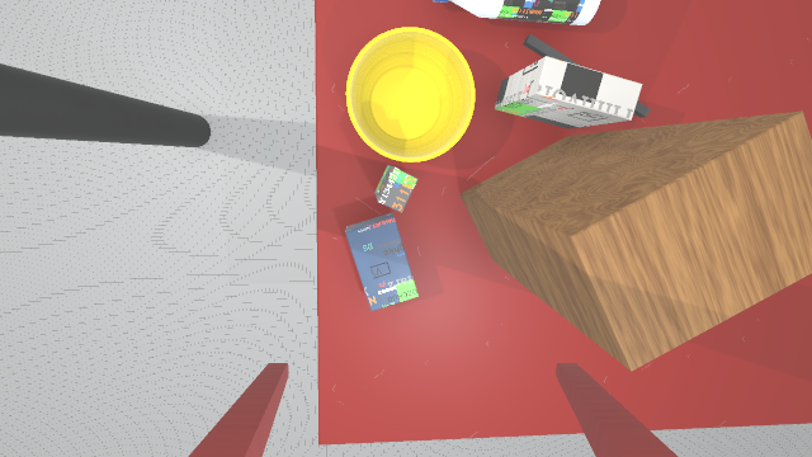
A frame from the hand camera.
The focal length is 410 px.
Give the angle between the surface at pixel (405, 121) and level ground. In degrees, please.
0 degrees
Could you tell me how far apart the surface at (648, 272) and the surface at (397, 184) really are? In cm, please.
19.7 centimetres
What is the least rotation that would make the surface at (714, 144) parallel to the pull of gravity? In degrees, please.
0 degrees
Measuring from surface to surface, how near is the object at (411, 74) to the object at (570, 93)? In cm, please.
3.7 centimetres
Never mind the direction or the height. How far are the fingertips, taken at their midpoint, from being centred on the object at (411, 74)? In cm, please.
12.4 centimetres
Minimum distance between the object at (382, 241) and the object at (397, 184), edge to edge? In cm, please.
1.2 centimetres
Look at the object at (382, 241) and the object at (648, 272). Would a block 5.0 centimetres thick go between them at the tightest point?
Yes
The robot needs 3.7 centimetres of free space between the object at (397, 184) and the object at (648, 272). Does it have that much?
Yes
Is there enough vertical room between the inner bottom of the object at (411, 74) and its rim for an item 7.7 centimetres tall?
No
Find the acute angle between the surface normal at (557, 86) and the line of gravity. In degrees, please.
0 degrees
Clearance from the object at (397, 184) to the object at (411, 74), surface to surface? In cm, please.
0.6 centimetres
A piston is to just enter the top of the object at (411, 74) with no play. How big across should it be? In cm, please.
11.0 centimetres
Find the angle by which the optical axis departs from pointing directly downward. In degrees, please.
11 degrees
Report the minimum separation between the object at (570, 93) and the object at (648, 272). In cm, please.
0.7 centimetres
